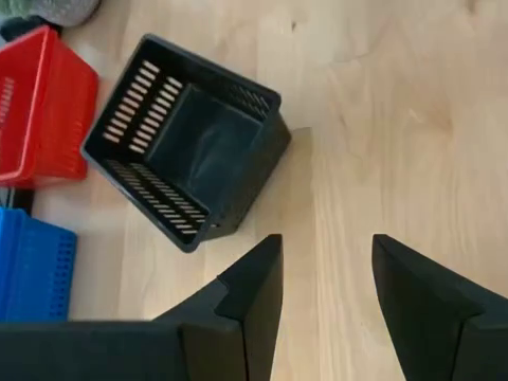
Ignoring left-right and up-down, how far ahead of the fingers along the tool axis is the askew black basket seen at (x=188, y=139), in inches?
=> That'd be 7.9 in.
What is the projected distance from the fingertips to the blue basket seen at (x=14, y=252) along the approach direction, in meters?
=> 0.150 m or so.
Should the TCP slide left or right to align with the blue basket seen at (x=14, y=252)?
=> I'd say left.
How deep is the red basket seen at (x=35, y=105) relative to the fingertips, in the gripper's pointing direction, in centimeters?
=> About 21.8 cm, forward only.
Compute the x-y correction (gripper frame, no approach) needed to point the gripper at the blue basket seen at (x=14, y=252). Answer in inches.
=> The in-plane displacement from the gripper axis to the blue basket seen at (x=14, y=252) amounts to 9.6 in left and 3.4 in down.
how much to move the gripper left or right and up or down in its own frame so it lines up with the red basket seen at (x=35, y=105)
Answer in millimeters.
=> Aligning the claw with the red basket seen at (x=35, y=105) in the gripper frame takes 247 mm left and 26 mm up.
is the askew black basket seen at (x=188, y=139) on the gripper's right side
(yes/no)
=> no
